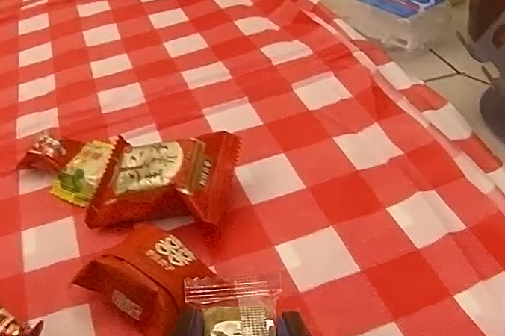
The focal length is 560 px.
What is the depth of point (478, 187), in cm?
25.6
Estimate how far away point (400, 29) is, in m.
0.353
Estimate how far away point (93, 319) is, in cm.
22.3
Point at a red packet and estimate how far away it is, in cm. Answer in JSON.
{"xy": [144, 279], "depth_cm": 20.4}
